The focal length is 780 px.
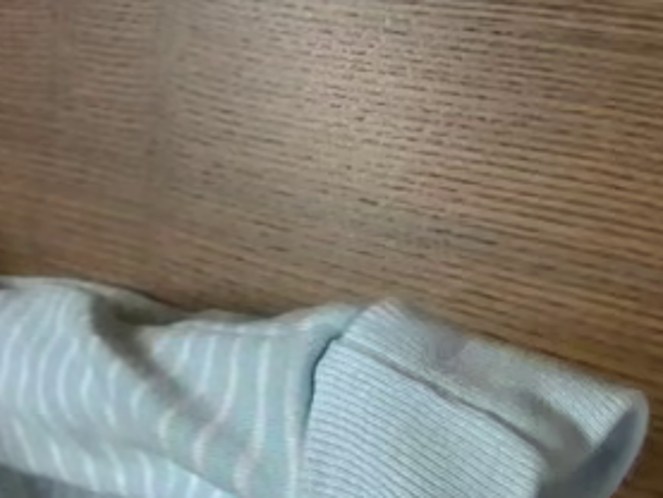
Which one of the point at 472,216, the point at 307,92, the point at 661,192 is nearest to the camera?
the point at 661,192

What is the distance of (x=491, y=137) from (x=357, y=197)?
0.113ft

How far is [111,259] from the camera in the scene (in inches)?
8.61

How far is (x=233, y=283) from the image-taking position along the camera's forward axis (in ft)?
0.65

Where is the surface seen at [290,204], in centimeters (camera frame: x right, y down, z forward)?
(-0.9, -1.0, 18.9)

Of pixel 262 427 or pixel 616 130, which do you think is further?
pixel 262 427

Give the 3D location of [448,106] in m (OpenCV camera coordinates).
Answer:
(0.026, -0.031, 0.168)

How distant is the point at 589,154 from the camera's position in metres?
0.15

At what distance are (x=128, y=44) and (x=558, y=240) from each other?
123 millimetres

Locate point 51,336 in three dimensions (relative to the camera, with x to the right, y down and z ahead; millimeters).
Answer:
(-70, 23, 210)

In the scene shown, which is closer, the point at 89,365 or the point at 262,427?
the point at 262,427

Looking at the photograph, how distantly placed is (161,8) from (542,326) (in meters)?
0.12

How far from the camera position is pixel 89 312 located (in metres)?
0.21

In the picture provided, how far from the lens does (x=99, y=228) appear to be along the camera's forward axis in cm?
22.0

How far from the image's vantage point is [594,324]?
0.15m

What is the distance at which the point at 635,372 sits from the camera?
149 millimetres

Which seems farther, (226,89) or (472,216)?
(226,89)

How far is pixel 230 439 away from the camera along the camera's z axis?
181 mm

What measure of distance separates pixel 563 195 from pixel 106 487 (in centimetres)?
13.6

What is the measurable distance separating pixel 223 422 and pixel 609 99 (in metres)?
0.11

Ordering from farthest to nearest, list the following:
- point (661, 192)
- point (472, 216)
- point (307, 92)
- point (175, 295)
point (175, 295), point (307, 92), point (472, 216), point (661, 192)

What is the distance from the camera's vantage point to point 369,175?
0.18 metres
